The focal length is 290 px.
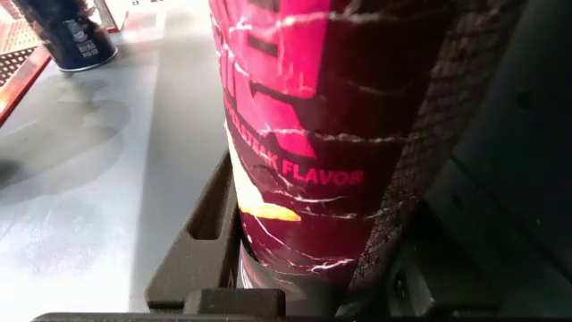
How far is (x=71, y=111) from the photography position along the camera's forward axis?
0.903 ft

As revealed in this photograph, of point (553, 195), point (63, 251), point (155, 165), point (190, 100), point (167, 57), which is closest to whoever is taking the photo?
point (553, 195)

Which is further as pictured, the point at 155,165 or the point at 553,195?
the point at 155,165

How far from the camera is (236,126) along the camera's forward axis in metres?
0.06

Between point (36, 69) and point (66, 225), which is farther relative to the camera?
point (36, 69)

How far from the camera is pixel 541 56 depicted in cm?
7.1

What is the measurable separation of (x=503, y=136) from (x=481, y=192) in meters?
0.02

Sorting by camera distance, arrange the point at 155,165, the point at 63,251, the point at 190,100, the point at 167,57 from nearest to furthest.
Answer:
the point at 63,251, the point at 155,165, the point at 190,100, the point at 167,57

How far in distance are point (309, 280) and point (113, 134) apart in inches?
9.08

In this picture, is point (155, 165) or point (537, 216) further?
point (155, 165)

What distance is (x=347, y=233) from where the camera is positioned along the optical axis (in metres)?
0.07

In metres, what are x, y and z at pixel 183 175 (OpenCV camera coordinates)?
(-0.072, 0.011, 0.207)

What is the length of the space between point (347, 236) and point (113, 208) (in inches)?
7.01

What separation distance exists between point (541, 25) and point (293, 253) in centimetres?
8.2

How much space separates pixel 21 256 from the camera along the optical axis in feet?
0.56

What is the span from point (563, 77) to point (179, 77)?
301mm

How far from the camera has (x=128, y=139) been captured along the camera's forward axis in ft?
0.79

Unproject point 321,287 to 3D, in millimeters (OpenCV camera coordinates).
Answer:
(11, 36, 84)

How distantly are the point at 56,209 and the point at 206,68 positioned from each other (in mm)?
190

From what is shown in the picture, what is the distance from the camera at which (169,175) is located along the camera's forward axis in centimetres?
20.8

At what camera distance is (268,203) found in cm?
6.7

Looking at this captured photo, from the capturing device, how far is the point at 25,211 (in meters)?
0.20

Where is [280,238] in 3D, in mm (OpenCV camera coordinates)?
(-1, 19, 73)
